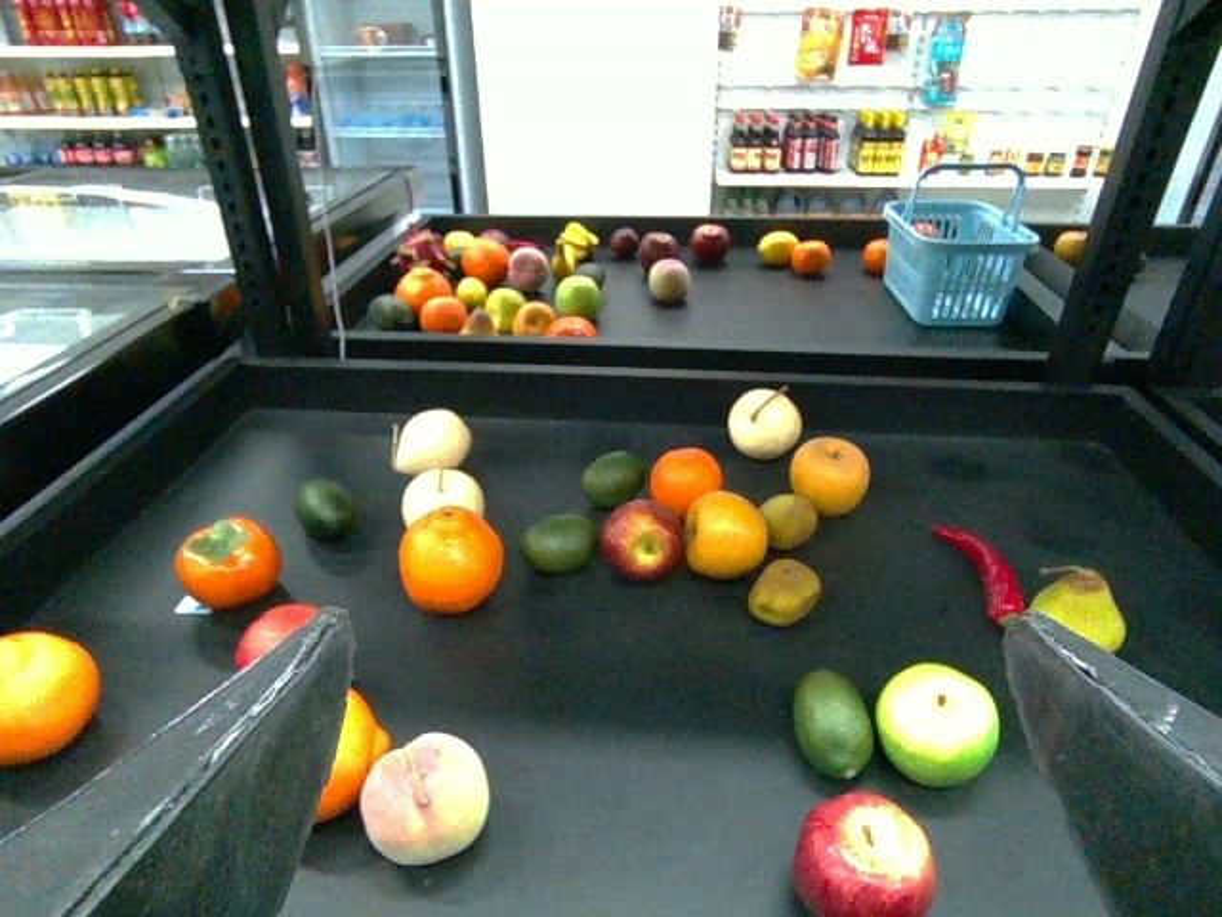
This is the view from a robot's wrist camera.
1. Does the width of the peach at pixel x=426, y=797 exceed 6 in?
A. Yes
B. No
B. No
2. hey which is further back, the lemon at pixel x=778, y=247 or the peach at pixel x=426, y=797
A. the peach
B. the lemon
B. the lemon
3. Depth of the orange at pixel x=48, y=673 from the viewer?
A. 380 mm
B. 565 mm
B. 565 mm
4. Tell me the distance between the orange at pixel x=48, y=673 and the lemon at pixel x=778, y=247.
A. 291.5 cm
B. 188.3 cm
B. 188.3 cm
